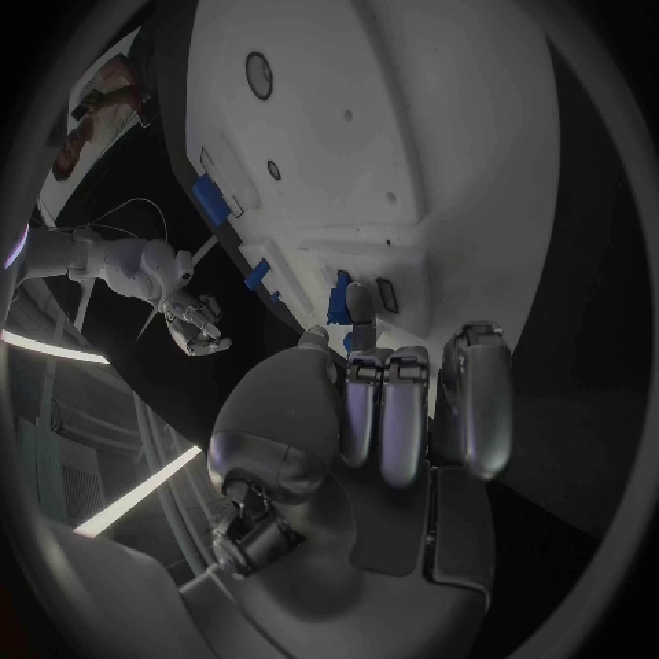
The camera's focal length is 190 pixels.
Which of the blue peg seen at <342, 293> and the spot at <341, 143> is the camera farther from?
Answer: blue peg seen at <342, 293>
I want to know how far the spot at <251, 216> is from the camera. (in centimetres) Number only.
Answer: 20.2
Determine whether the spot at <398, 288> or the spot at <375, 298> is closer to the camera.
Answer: spot at <398, 288>
